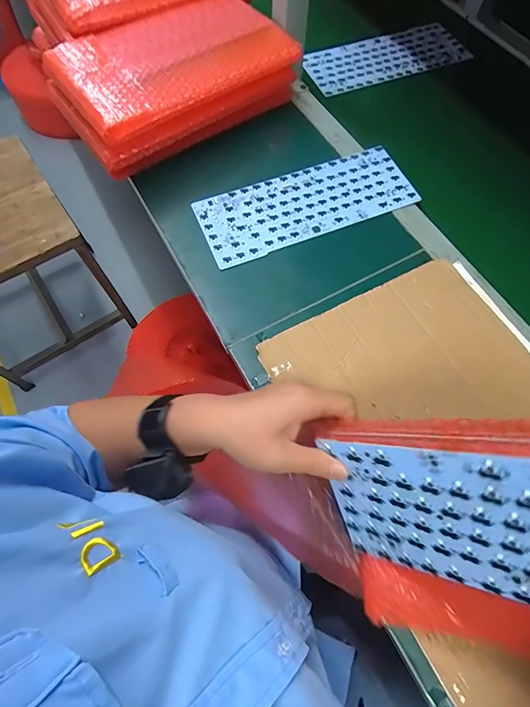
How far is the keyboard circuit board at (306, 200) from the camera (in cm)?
53.3
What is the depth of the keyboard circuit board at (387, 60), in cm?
68.8
